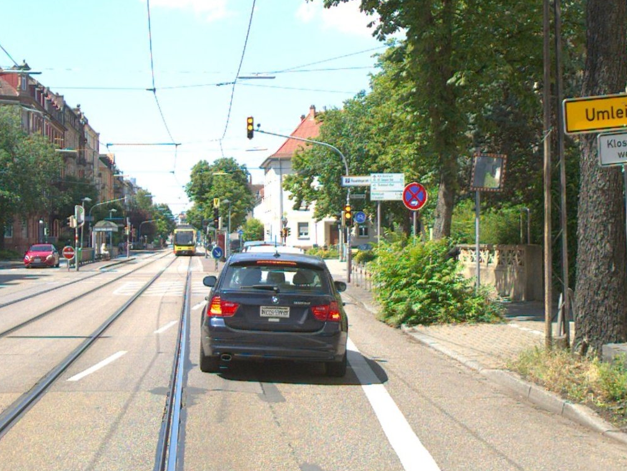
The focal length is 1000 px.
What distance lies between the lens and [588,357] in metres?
11.8

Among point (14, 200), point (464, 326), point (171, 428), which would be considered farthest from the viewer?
point (14, 200)

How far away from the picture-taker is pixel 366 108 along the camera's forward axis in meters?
60.9

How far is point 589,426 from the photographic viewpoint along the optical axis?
9709mm

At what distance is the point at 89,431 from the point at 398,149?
137 feet

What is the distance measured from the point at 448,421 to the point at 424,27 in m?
12.7

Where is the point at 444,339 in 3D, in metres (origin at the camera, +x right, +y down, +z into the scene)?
(2.29, 1.74, 17.81)

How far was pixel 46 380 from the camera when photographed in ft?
36.9

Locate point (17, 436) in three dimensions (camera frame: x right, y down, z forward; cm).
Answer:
(-240, 155, 798)

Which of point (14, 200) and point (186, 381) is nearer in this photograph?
point (186, 381)

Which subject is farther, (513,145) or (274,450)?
(513,145)

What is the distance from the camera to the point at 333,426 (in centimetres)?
878

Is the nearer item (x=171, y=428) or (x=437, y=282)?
(x=171, y=428)

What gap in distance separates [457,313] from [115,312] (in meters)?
7.60

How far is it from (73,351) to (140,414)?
18.1 feet

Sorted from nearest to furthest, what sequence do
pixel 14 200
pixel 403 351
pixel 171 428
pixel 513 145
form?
pixel 171 428
pixel 403 351
pixel 513 145
pixel 14 200

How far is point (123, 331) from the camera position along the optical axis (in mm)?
17584

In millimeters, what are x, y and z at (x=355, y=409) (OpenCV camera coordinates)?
(398, 1586, 9666)

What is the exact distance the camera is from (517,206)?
1244 inches

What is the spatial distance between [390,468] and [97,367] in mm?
6280

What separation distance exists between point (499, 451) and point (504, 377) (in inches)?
162

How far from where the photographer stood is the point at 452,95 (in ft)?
71.3

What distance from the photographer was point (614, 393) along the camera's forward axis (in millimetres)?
10243
